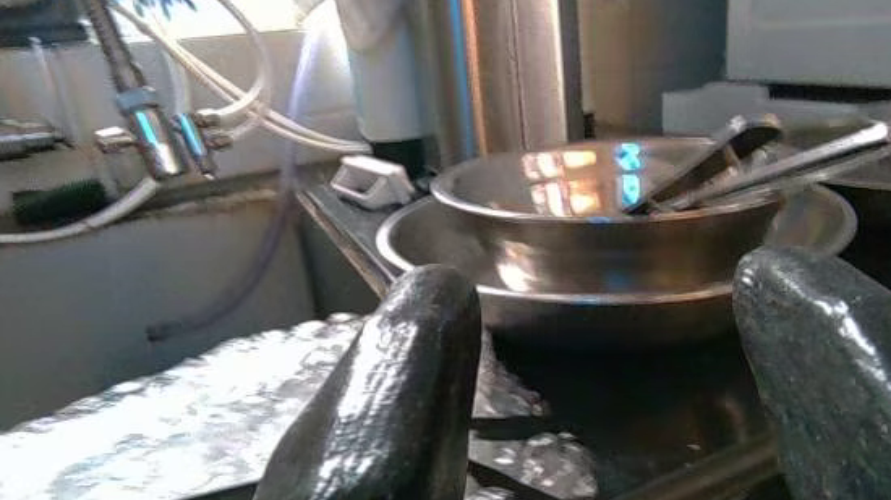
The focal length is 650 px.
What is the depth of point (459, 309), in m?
0.083
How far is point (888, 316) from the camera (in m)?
0.068
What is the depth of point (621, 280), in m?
0.218
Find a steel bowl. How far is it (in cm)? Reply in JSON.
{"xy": [571, 241], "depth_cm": 21.9}
